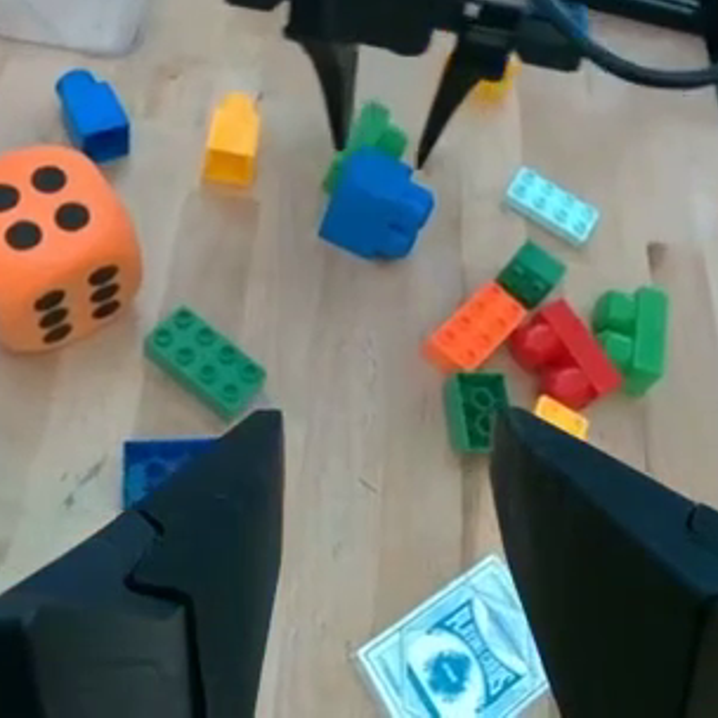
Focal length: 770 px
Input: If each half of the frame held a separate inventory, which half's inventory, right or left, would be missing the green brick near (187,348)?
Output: Right.
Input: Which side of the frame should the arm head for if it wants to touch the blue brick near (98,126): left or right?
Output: Left.
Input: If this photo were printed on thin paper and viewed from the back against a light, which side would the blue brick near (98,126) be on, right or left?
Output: Right.
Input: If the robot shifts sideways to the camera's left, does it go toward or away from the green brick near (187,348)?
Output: Toward.
